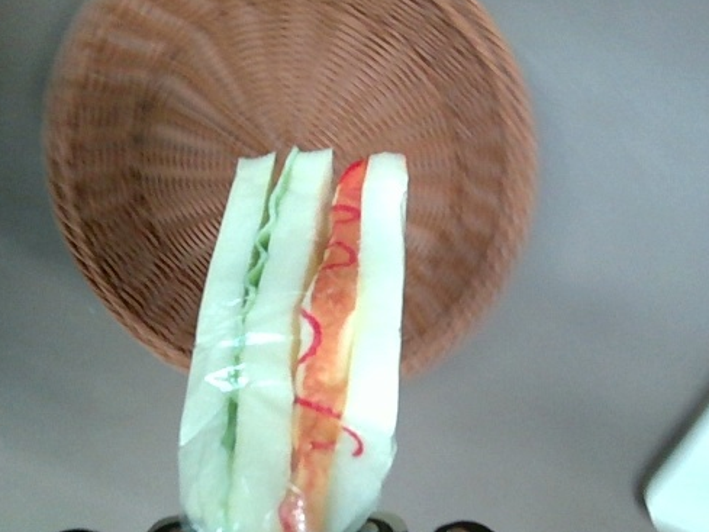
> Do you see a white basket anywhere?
No.
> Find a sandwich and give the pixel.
(x=296, y=367)
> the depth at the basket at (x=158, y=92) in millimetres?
365 mm.
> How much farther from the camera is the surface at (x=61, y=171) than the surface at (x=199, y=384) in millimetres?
229 mm.
